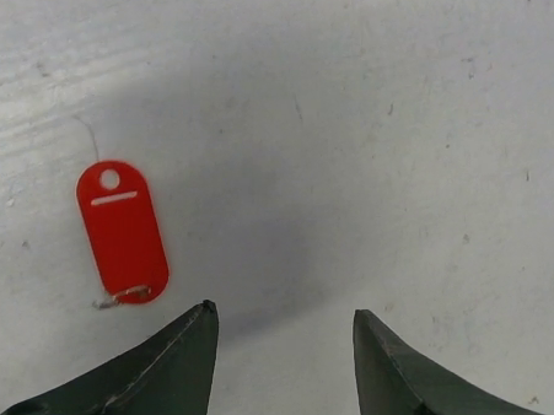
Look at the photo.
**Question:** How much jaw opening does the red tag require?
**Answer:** It measures about 0.022 m.

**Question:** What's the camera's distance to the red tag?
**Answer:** The depth is 0.156 m.

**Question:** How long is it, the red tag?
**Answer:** That's around 0.049 m.

